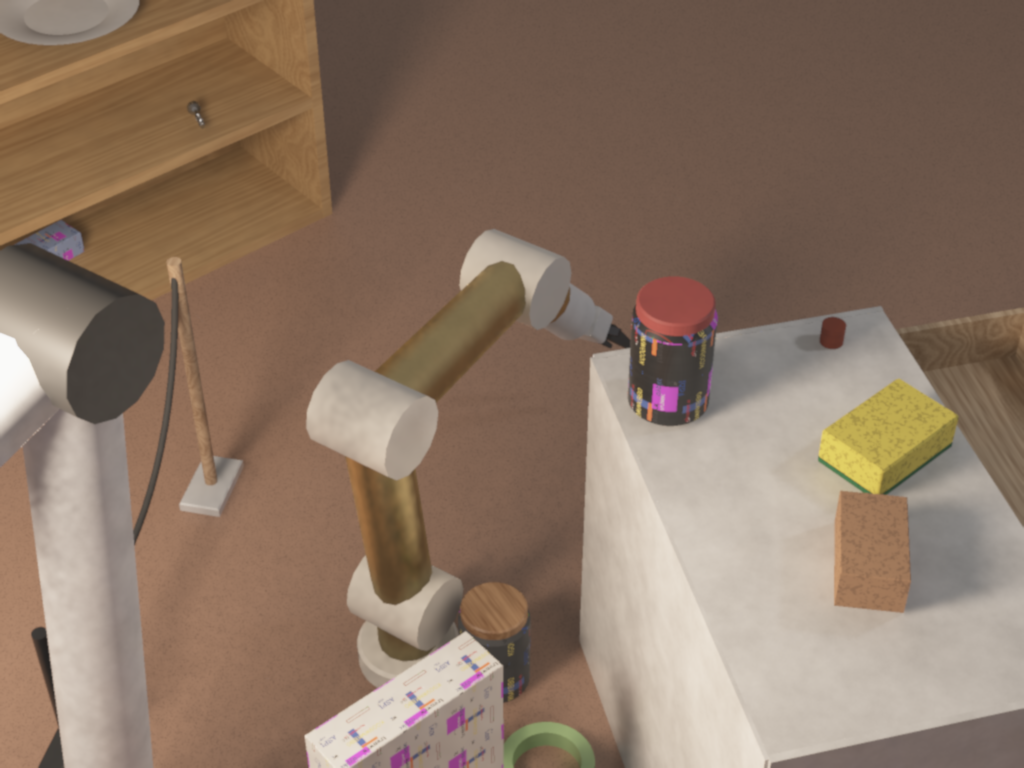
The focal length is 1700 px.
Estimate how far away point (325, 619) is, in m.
2.049
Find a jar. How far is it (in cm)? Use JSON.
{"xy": [500, 631], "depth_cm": 187.0}
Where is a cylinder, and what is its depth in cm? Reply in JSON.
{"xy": [832, 333], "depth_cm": 171.9}
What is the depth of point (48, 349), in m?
1.283
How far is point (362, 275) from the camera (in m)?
2.541
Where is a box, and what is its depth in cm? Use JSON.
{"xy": [871, 552], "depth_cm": 147.0}
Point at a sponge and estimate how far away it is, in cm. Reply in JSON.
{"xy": [887, 438], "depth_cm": 157.8}
